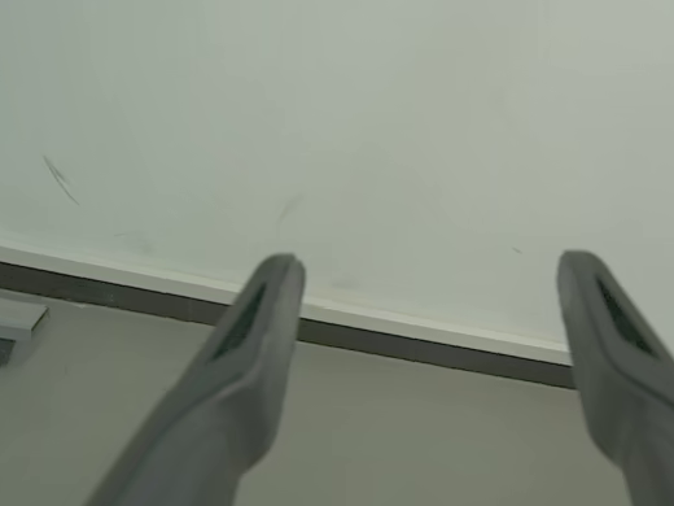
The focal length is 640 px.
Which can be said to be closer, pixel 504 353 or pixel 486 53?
pixel 486 53

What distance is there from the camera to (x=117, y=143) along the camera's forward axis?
2.381 ft

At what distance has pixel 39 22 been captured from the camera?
0.66 metres

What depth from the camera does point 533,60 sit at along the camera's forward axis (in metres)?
0.61

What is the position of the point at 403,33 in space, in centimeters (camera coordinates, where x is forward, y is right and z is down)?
(61.8, 6.8, -22.0)

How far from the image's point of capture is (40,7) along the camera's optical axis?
65.5 centimetres

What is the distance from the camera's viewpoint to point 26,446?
2.201ft

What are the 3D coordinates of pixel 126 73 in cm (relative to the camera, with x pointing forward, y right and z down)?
(67.9, -21.7, -18.8)

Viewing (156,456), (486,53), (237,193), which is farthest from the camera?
(237,193)

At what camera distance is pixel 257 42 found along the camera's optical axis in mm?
643

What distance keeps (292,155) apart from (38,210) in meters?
0.32

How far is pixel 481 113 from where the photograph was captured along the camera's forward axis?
652 millimetres

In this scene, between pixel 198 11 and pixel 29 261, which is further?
pixel 29 261

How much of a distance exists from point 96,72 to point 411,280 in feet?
1.38

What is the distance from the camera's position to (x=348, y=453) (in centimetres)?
71.3

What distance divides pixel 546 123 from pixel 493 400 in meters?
0.36

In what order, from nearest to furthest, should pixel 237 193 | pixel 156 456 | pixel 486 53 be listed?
1. pixel 156 456
2. pixel 486 53
3. pixel 237 193

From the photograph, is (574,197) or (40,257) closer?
(574,197)

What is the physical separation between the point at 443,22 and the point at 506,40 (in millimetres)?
65

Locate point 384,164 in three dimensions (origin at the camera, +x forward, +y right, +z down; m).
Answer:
(0.698, 0.055, -0.099)

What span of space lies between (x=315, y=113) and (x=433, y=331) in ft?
1.03

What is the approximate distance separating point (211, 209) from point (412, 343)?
30.4 centimetres

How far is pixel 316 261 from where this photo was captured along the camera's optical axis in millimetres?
778
